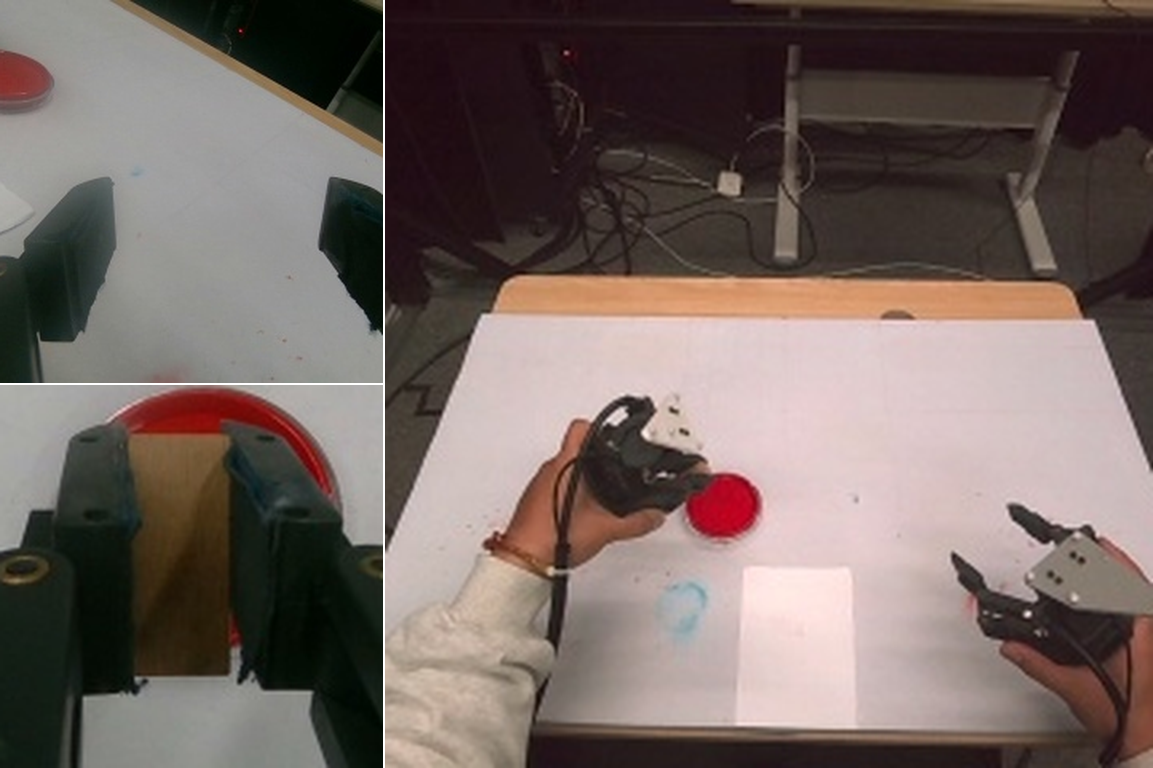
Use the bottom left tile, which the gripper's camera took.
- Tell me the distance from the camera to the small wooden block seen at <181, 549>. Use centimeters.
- 10 cm
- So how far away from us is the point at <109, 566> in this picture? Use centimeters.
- 8 cm
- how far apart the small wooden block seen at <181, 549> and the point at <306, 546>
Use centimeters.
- 2 cm
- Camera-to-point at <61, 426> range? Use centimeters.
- 19 cm
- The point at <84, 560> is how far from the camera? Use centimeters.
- 8 cm
